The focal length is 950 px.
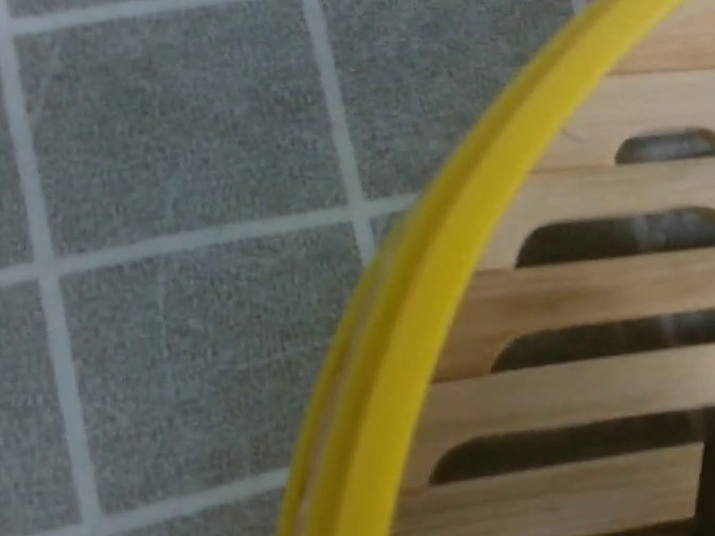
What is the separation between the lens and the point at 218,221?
0.164 metres

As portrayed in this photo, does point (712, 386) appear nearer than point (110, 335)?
Yes

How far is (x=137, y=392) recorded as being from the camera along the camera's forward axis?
0.516ft

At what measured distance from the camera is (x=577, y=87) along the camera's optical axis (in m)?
0.106

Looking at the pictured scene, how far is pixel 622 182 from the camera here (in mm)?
145

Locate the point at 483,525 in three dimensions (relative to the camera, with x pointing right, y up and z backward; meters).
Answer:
(0.017, -0.036, -0.132)

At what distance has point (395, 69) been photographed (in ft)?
0.563

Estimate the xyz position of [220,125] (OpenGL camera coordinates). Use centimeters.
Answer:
(-2.3, 2.4, -16.7)

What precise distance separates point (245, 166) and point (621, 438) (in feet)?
0.251

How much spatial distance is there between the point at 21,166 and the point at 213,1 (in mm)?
42

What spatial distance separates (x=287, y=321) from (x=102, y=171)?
39mm

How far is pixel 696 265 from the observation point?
14.3 cm

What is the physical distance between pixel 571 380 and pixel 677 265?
0.025m

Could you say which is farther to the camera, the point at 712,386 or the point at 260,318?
the point at 260,318

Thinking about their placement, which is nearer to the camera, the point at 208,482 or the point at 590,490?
the point at 590,490

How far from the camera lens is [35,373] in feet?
0.514

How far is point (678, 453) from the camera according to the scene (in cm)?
13.5

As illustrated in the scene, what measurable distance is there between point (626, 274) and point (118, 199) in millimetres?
83

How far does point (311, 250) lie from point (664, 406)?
64 millimetres

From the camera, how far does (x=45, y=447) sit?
0.155 metres

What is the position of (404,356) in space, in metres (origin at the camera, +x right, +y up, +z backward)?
(0.005, -0.009, -0.096)
